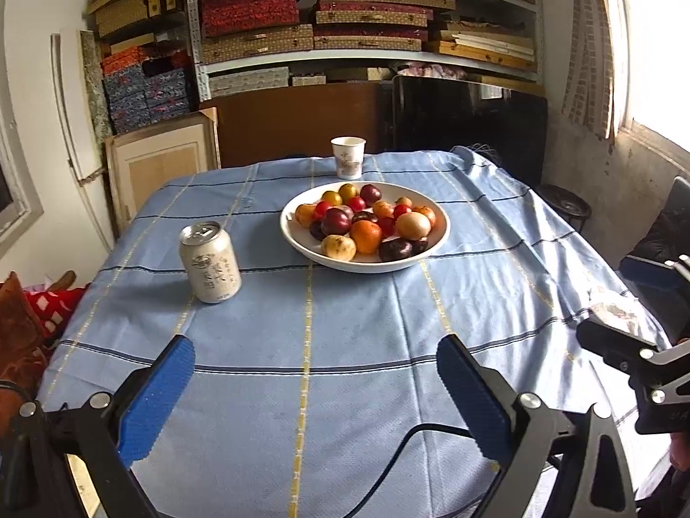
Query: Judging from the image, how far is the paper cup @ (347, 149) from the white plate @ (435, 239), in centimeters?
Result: 30.4
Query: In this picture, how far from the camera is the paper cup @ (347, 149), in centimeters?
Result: 60.4
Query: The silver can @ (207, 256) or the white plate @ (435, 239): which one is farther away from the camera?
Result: white plate
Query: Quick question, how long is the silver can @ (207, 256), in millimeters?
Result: 100
